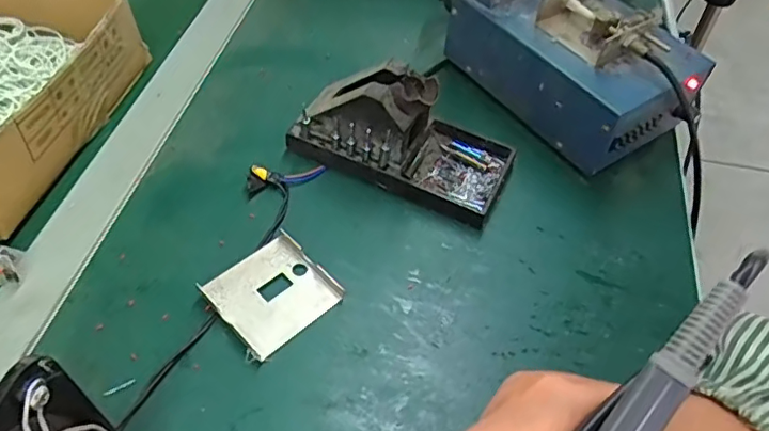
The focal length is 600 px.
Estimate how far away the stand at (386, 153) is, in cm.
44.1
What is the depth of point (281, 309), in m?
0.380
